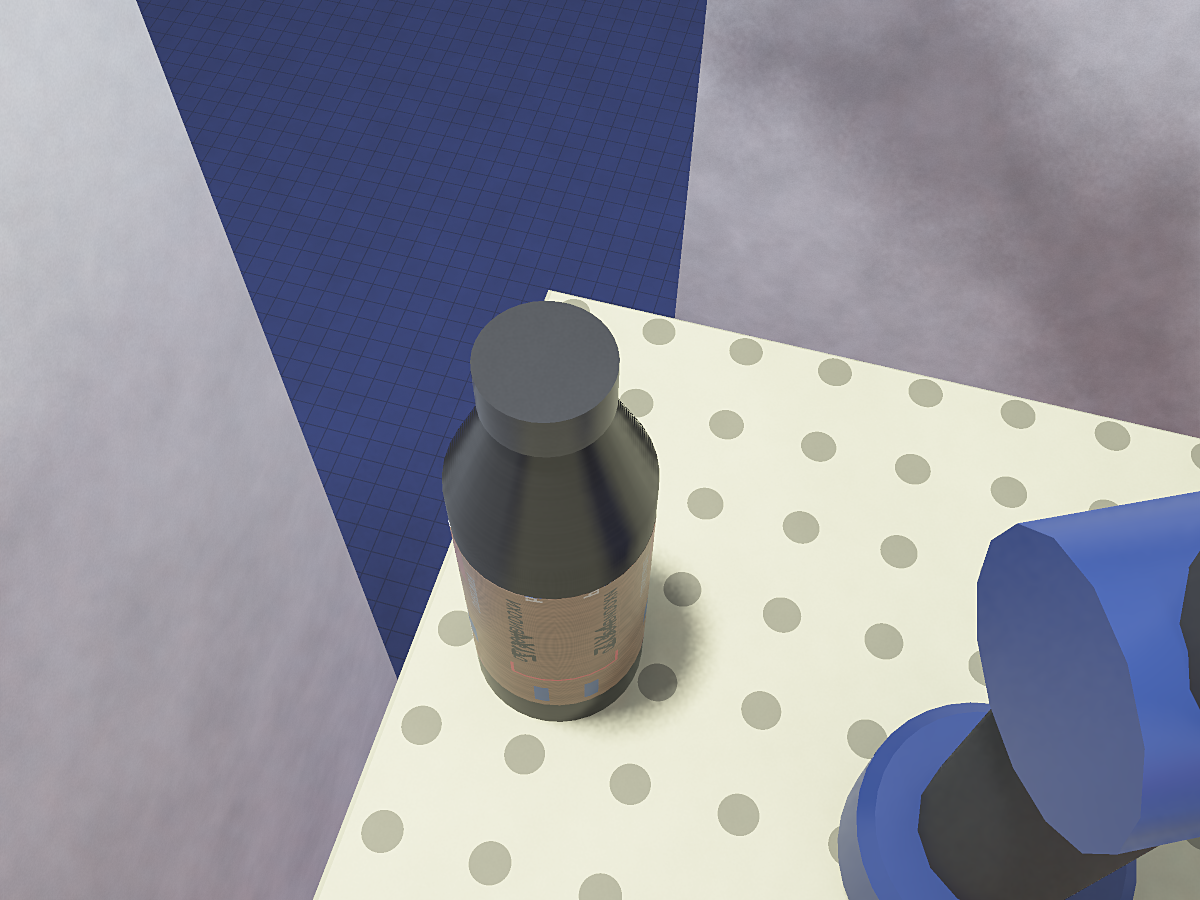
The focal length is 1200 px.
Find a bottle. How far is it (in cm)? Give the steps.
Pixel: (552, 513)
Endpoints: (445, 501), (655, 520)
Size in pixels = √((655 - 445)² + (520 - 501)²) = 211 px
True size ≈ 4.8 cm
Distance from the camera = focal length × true size / size in pixels = 1200 × 4.8 / 211 = 27.3 cm
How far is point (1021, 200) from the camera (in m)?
0.81
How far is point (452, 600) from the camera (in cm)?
37.3
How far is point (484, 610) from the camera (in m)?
0.30
